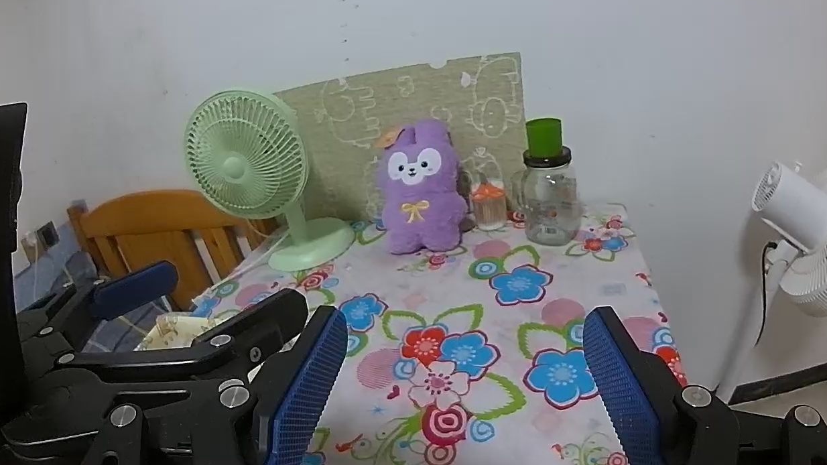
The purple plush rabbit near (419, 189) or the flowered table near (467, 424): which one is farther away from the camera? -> The purple plush rabbit.
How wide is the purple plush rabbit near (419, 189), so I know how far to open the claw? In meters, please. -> About 0.124 meters.
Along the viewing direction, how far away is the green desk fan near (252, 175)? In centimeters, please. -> 55.4 centimeters.
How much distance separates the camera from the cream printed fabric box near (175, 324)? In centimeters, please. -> The camera is 39.5 centimeters from the cream printed fabric box near (175, 324).
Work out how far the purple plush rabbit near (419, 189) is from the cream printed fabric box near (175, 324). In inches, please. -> It comes to 16.2 inches.
